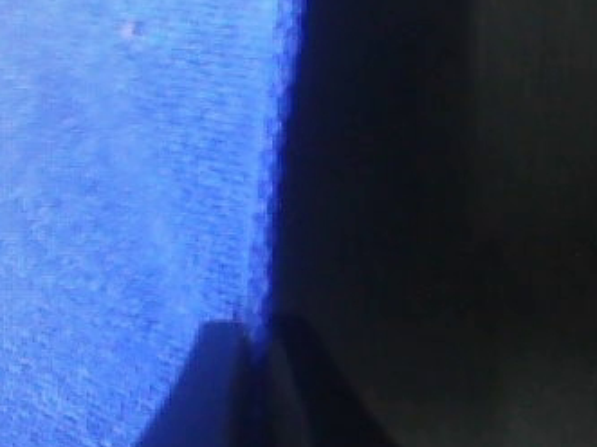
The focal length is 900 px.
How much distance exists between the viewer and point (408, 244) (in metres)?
0.138

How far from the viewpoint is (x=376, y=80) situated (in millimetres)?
131

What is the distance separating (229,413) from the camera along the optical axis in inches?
3.67

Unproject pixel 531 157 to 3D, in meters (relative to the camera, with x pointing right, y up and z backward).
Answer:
(0.032, 0.009, -0.125)

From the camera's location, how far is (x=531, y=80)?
4.79 inches

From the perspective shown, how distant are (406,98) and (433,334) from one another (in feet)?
0.122

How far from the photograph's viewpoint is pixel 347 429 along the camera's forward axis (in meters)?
0.090

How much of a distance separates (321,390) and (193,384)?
14 millimetres

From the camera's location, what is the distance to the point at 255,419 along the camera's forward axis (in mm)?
109

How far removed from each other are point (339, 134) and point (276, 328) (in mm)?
36

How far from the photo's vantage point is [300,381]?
0.324 feet

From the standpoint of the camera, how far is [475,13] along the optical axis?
0.122 m

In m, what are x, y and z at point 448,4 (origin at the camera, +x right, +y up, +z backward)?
(0.020, 0.030, -0.123)

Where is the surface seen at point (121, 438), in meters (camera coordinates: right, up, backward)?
(-0.028, -0.033, -0.143)

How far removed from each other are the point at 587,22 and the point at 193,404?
0.068m

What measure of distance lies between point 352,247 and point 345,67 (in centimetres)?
2.9

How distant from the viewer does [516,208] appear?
12.9 centimetres
